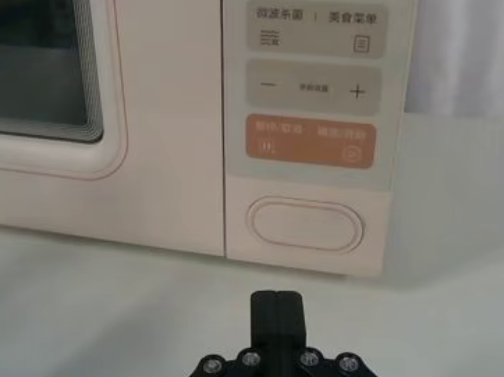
the button @ x=291, y=223 measured length ... 56 mm
measured depth of the button @ x=291, y=223 ... 270 mm
